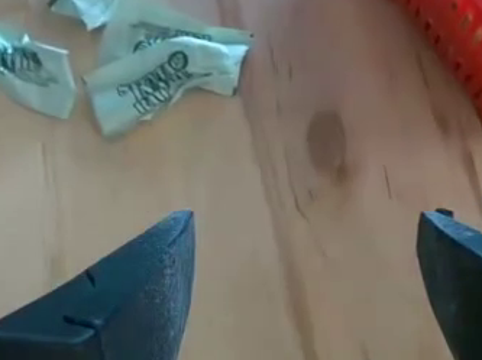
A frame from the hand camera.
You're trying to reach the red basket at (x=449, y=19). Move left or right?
right
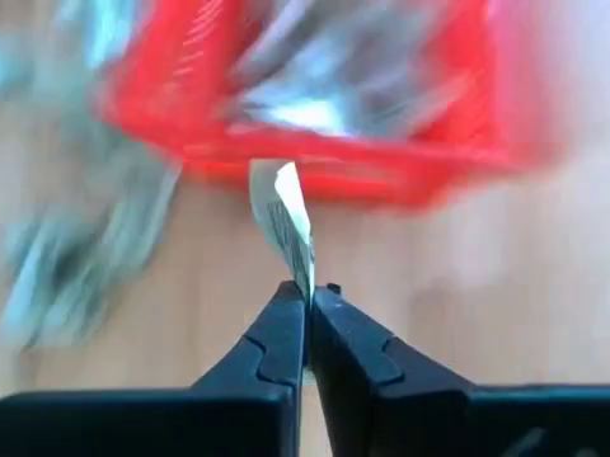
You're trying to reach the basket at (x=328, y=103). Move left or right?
right
